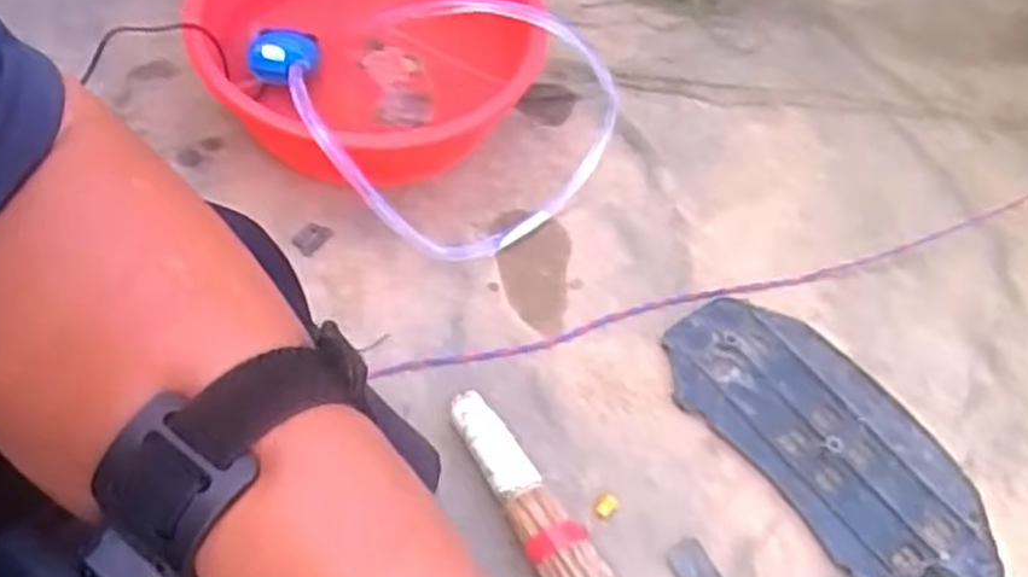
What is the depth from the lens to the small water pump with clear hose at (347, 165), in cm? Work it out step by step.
Opposite edges: (254, 76), (612, 76)
Real size across the view ~ 40.8 cm
Size in pixels = 612 - 254 = 358 px
Focal length ~ 900 px
Distance = focal length * real size / size in pixels = 900 * 40.8 / 358 = 102.6 cm
